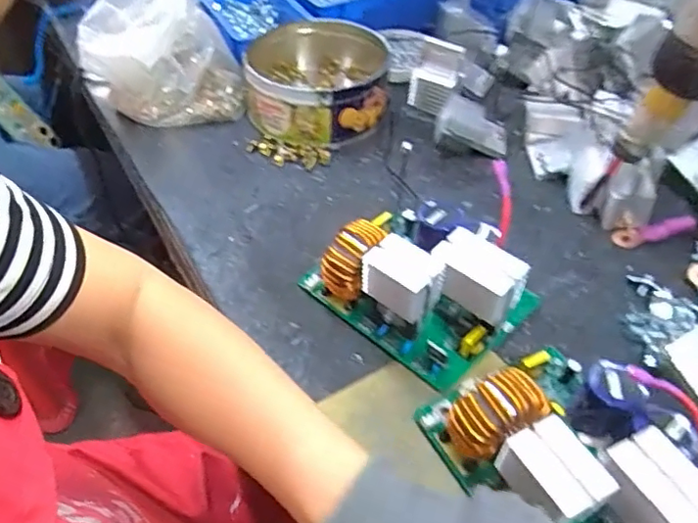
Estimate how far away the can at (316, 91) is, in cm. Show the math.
Opposite edges: (244, 84), (387, 84)
Actual span ≈ 15.2 cm
Span in the image = 387 - 244 = 143 px
Focal length ≈ 570 px
Distance = focal length · actual span / span in the image = 570 · 15.2 / 143 = 60.6 cm
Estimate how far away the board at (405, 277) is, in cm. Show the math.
Opposite edges: (340, 319), (506, 164)
Actual span ≈ 16.9 cm
Span in the image = √((506 - 340)² + (319 - 164)²) = 227 px
Distance = focal length · actual span / span in the image = 570 · 16.9 / 227 = 42.4 cm
